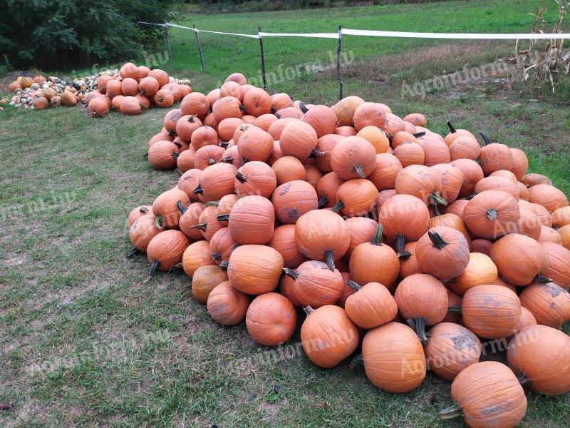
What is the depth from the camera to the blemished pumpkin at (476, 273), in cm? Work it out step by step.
Opposite edges: (488, 255), (461, 294)
True size across the view ≈ 32.5 cm
Size in the image = √((488 − 461)² + (294 − 255)²) = 47 px
Focal length ≈ 390 px
Distance = focal length × true size ÷ size in the image = 390 × 32.5 ÷ 47 = 269.7 cm
